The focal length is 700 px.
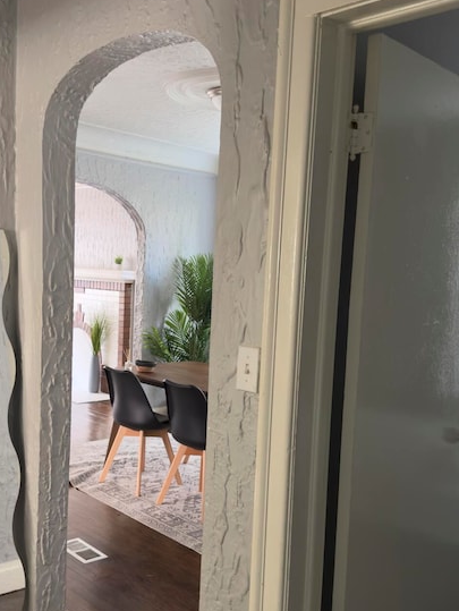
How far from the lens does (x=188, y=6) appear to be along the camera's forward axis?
1.80 m

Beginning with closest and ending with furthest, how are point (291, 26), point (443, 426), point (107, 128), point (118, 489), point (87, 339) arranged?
point (291, 26)
point (443, 426)
point (118, 489)
point (107, 128)
point (87, 339)

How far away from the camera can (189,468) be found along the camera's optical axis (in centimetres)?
500

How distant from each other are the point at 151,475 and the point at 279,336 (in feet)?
11.2

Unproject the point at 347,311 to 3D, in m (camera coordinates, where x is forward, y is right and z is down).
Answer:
(1.70, 0.28, 0.01)

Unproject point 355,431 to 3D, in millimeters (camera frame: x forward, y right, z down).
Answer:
(1679, 302, 303)

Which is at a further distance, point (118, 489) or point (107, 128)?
point (107, 128)

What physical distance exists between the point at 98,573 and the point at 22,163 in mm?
1890

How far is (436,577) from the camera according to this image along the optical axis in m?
2.08

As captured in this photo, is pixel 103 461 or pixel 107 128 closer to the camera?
pixel 103 461

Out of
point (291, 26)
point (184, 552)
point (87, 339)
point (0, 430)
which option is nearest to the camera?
point (291, 26)

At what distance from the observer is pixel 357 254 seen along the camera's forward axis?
5.44 feet

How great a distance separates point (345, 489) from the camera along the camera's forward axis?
169cm

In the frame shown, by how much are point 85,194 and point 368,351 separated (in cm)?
665

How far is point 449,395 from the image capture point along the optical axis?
80.6 inches

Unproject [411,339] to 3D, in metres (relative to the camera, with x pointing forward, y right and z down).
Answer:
(1.85, 0.48, 0.09)

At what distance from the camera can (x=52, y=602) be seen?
249cm

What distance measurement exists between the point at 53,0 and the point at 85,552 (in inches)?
97.7

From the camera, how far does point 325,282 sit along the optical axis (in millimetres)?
1579

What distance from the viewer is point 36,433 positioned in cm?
241

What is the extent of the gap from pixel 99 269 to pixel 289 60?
635 cm

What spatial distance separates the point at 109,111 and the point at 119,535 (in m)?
3.21

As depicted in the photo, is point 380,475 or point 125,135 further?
point 125,135
